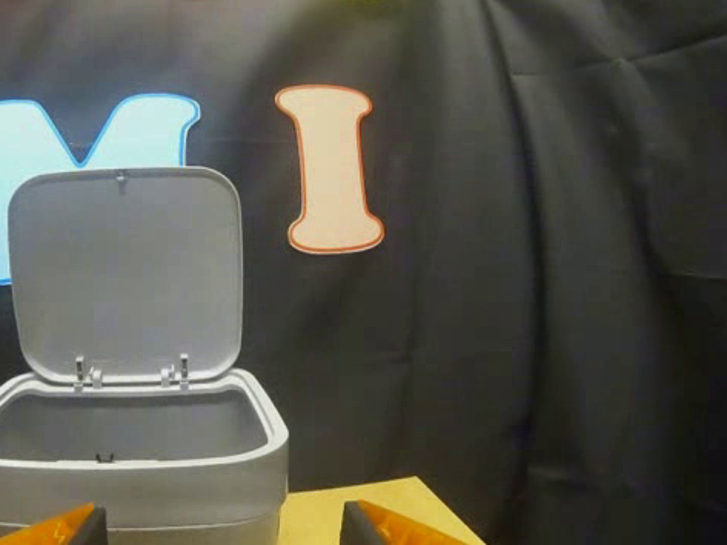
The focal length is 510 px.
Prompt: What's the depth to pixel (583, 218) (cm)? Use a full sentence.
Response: Along the camera's viewing axis, pixel (583, 218) is 79.7 cm out.

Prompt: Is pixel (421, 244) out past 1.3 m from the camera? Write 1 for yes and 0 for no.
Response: 0

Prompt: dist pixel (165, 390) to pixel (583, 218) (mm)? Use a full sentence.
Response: As the crow flies, pixel (165, 390) to pixel (583, 218) is 731 mm.

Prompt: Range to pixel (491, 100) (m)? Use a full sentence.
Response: Pixel (491, 100) sits 0.892 m from the camera.

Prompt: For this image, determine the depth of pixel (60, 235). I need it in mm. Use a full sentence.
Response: Pixel (60, 235) lies at roughly 335 mm from the camera.

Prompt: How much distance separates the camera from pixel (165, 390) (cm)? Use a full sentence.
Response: Looking through the camera, pixel (165, 390) is about 37.3 cm away.

